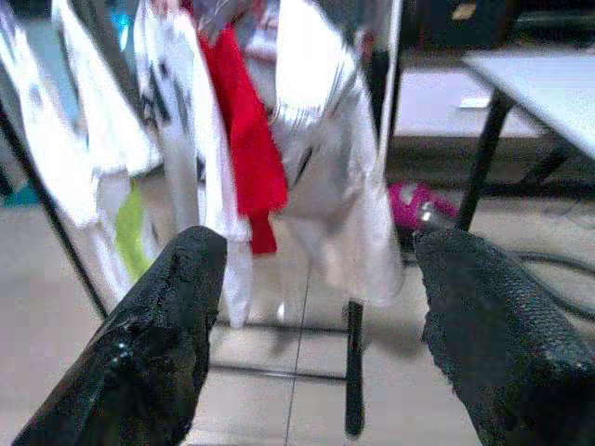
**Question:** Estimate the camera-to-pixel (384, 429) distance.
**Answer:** 810mm

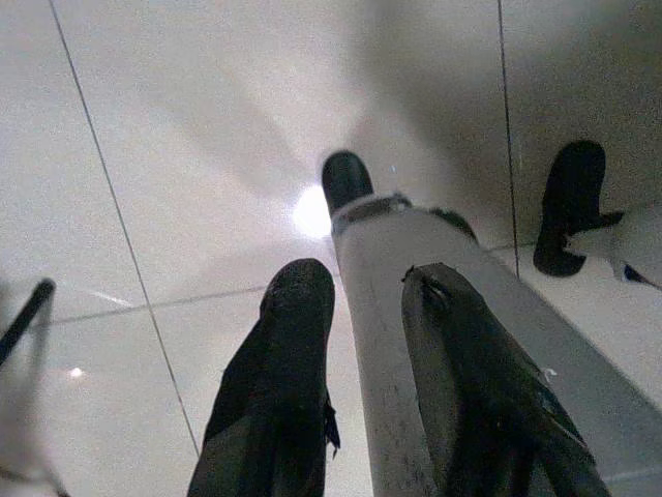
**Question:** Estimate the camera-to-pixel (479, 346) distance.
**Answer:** 69mm

